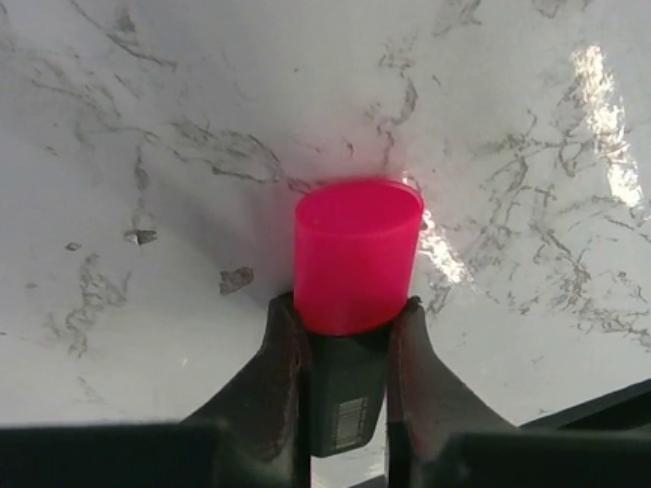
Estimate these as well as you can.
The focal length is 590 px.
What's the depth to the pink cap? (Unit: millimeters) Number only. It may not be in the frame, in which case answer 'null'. 111
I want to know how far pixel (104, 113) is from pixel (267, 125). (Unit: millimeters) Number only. 28
